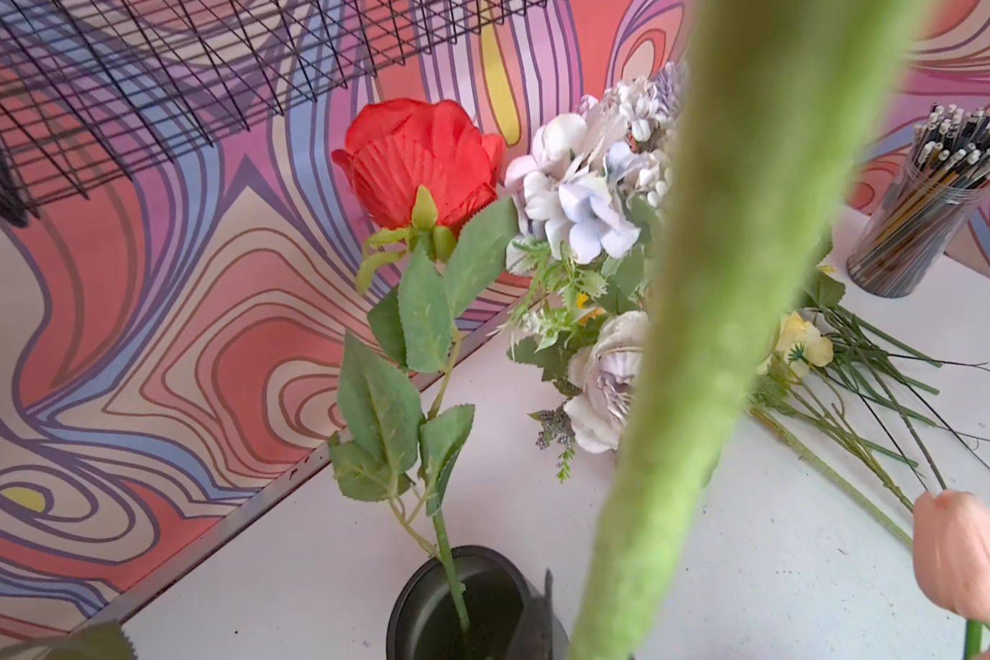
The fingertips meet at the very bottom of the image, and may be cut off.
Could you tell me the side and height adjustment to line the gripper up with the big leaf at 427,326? left: 0.058m and up: 0.008m
